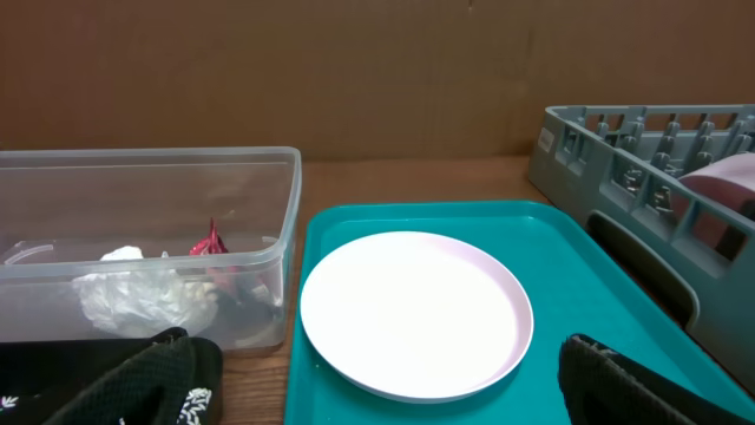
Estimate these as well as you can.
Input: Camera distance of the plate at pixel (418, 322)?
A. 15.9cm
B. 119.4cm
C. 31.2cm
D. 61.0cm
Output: C. 31.2cm
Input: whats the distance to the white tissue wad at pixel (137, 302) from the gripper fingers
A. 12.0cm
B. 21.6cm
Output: B. 21.6cm
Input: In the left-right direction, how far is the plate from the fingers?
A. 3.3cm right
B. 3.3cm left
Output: A. 3.3cm right
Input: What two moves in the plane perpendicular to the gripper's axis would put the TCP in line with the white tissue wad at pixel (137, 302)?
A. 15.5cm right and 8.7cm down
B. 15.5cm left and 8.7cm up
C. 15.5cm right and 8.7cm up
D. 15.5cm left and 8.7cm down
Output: D. 15.5cm left and 8.7cm down
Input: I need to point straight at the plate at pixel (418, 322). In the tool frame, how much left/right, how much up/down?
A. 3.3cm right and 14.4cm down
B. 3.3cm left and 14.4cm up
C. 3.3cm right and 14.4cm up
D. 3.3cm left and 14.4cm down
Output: A. 3.3cm right and 14.4cm down
